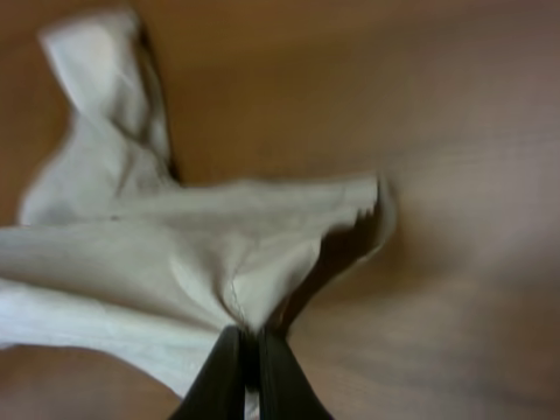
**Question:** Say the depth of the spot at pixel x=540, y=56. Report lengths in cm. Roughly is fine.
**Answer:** approximately 30 centimetres

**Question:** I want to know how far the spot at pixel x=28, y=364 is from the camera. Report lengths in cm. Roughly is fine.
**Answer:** approximately 59 centimetres

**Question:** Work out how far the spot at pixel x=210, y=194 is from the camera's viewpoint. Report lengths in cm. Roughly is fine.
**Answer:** approximately 41 centimetres

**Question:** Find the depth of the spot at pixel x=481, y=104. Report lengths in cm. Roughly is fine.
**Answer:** approximately 31 centimetres

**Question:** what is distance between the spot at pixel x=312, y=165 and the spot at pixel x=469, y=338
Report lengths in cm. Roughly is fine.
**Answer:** approximately 20 centimetres

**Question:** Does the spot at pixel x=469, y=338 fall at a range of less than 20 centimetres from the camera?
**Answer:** no

